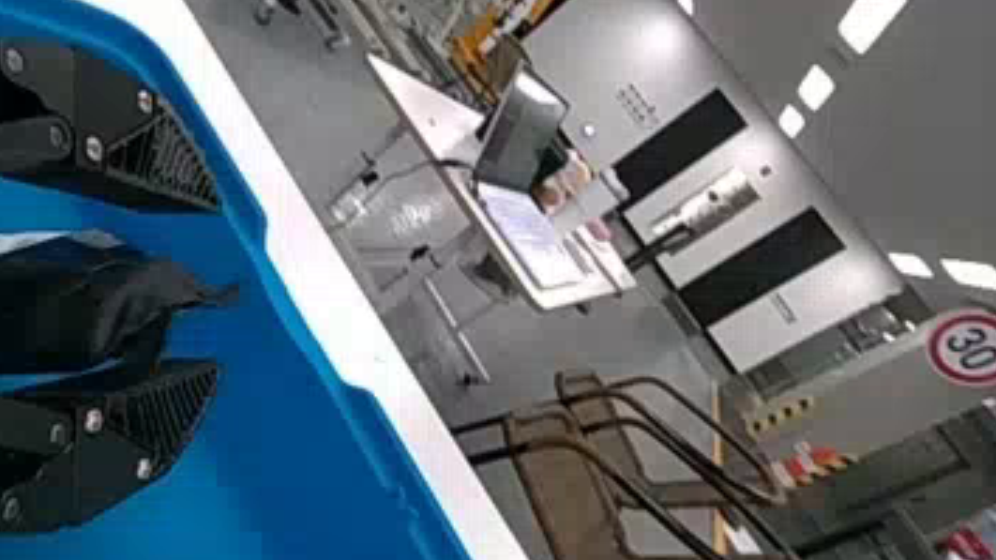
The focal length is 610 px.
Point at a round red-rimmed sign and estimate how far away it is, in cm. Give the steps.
Location: (966, 353)
Edges: (966, 313), (966, 384)
Apparent span = 384 − 313 = 71 px
Physical span ≈ 43.8 cm
Depth = focal length × physical span / apparent span = 610 × 43.8 / 71 = 376.3 cm
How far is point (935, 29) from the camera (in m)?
3.709
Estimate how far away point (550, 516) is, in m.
1.261
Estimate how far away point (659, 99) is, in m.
7.773
